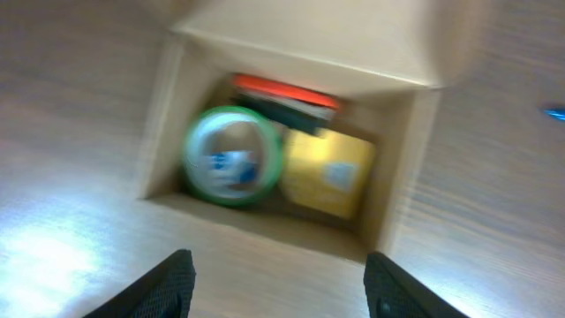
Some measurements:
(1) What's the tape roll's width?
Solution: I'd put it at 9.1 cm.
